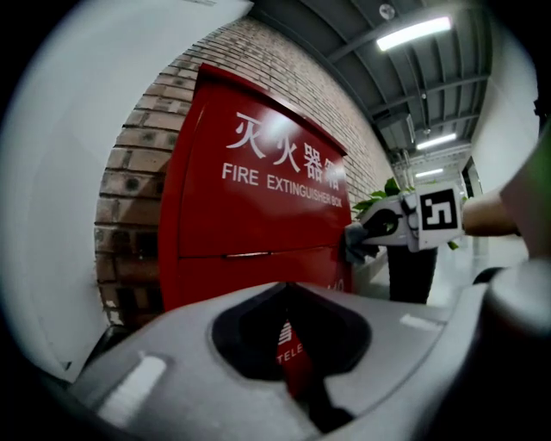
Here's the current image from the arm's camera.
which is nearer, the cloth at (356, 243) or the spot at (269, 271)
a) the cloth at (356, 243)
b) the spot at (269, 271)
b) the spot at (269, 271)
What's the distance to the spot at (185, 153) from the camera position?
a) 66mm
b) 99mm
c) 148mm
b) 99mm
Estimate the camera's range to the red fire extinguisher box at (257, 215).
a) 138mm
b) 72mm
a) 138mm
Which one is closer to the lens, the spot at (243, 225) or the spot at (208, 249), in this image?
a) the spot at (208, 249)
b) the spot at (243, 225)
a) the spot at (208, 249)
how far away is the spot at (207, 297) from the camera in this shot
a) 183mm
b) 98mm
b) 98mm
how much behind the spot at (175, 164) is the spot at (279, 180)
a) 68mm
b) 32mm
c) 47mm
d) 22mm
a) 68mm
